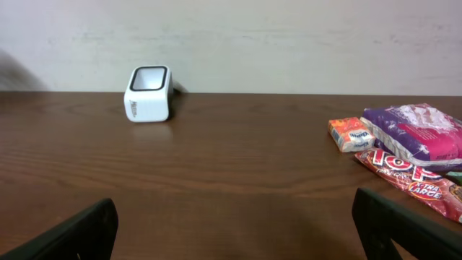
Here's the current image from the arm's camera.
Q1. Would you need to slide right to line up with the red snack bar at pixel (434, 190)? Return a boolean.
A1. True

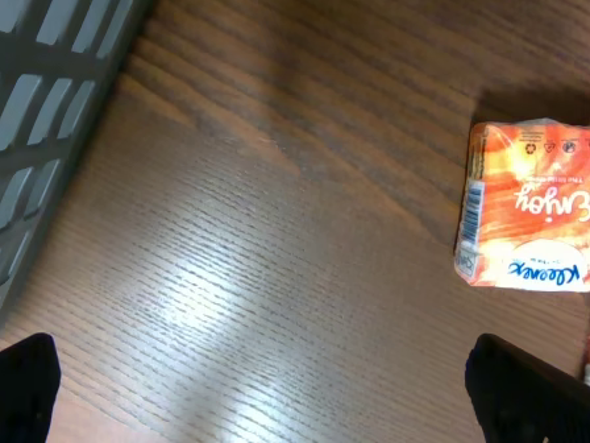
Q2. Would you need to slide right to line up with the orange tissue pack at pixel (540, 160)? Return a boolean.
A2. True

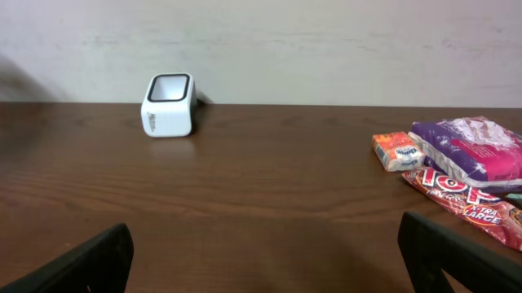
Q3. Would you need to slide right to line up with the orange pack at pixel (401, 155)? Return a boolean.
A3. True

